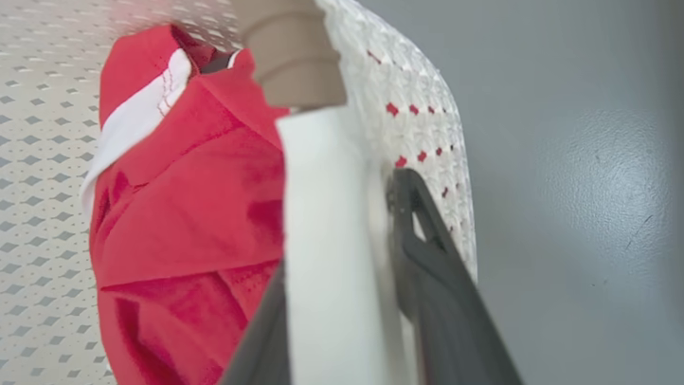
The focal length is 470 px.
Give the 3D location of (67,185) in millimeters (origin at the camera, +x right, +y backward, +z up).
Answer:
(-154, -261, 4)

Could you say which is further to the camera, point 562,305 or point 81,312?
point 562,305

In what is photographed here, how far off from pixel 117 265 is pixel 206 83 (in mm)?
74

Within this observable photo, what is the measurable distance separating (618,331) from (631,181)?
0.109m

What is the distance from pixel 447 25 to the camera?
1.167ft

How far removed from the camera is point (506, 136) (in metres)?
0.362

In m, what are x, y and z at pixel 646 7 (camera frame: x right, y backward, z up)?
(0.217, -0.307, 0.131)

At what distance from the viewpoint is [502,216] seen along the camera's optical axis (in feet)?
1.210

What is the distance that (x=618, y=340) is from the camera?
336mm

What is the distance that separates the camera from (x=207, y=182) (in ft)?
0.525

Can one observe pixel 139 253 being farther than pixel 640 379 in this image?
No

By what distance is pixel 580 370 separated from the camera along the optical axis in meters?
0.348

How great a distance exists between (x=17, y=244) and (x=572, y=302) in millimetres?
365

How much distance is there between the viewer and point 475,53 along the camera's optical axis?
35.4 cm

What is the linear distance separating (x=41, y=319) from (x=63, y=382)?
0.119ft

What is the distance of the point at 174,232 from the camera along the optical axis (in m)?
0.164

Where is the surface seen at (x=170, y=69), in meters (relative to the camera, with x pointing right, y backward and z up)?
(-0.071, -0.187, 0.050)

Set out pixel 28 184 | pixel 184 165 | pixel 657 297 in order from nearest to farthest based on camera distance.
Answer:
1. pixel 184 165
2. pixel 28 184
3. pixel 657 297

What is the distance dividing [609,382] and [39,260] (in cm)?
38.3

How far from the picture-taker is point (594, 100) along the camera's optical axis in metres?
0.337

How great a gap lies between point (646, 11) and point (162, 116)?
0.330m

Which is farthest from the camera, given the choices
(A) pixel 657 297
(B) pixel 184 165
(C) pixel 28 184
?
(A) pixel 657 297
